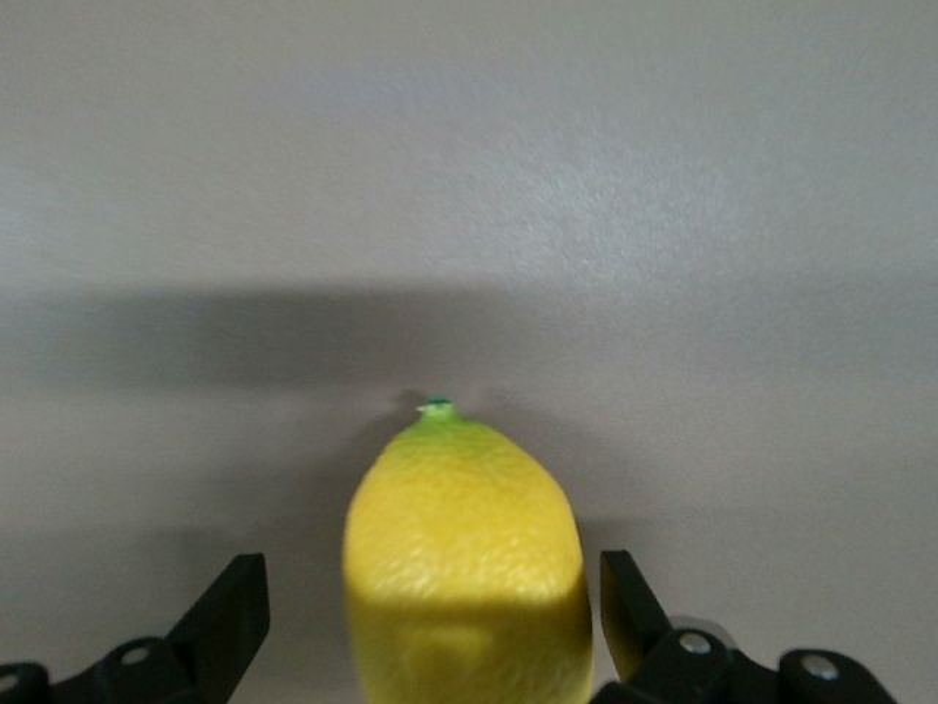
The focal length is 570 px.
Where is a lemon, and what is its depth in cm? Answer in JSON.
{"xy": [466, 600], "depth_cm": 11.7}
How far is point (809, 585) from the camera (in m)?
0.183
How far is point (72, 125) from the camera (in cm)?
15.9
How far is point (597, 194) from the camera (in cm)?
16.4
